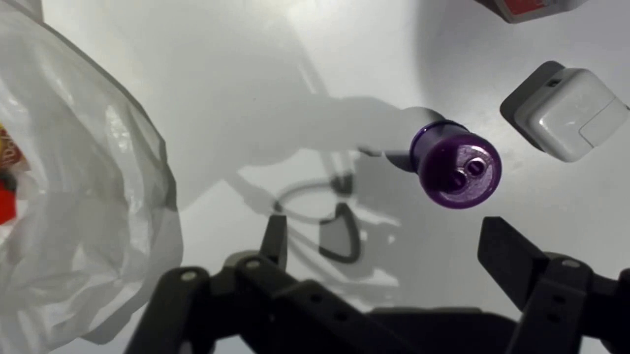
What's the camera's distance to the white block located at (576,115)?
0.217 meters.

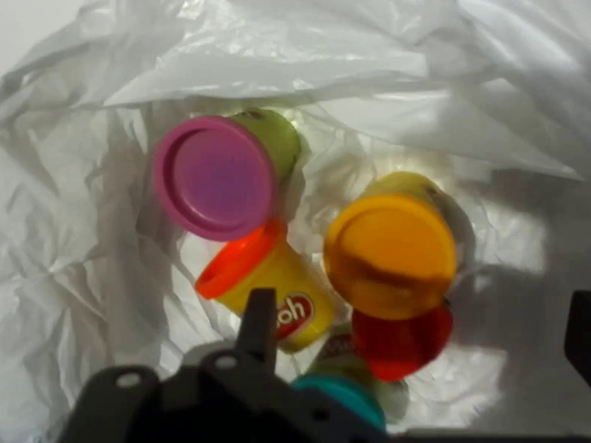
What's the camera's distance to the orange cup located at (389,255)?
0.207 meters.

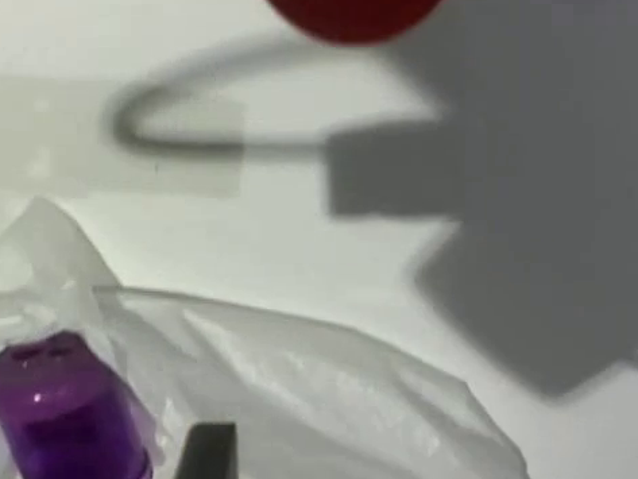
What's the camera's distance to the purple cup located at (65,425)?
0.328 meters.

